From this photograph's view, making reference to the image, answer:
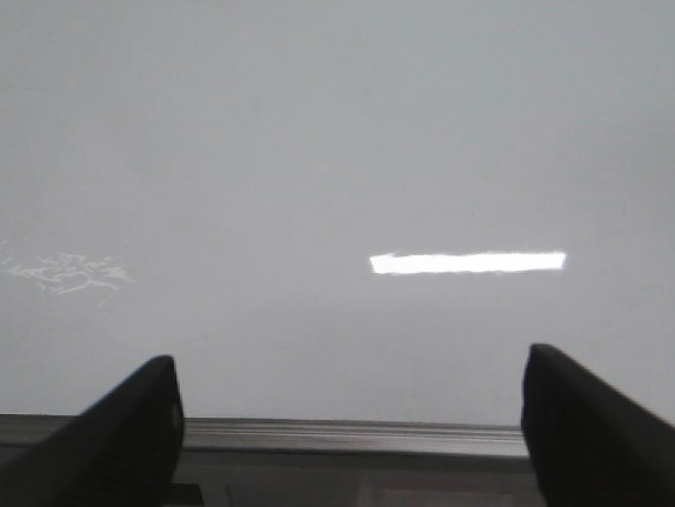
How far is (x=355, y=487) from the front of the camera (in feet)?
1.390

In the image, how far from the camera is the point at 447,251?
0.350 metres

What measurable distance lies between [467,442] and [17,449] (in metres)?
0.289

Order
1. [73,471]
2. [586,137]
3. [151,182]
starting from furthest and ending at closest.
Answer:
[151,182], [586,137], [73,471]

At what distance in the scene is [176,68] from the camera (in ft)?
1.255

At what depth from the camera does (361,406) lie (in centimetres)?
35.4

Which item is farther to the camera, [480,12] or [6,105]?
[6,105]

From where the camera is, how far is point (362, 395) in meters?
0.354

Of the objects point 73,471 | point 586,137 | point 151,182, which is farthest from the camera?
point 151,182

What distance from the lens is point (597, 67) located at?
340mm

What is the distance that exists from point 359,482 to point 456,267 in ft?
0.591

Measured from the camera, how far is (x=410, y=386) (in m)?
0.350

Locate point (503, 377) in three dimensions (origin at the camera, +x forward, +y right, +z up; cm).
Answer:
(34.3, 9.9, -7.3)

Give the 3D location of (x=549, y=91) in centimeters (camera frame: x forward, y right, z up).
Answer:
(34.4, 12.9, 9.8)

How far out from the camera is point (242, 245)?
37.1 centimetres

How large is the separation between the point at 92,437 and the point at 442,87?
0.315 meters

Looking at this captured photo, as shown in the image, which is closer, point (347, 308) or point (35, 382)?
point (347, 308)

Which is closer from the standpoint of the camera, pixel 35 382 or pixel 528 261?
pixel 528 261

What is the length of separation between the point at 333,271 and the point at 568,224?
145mm

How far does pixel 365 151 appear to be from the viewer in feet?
1.183

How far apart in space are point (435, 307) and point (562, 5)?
199mm

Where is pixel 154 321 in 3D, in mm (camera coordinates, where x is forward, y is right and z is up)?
(377, -118, -44)

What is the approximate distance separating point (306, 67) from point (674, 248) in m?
0.248
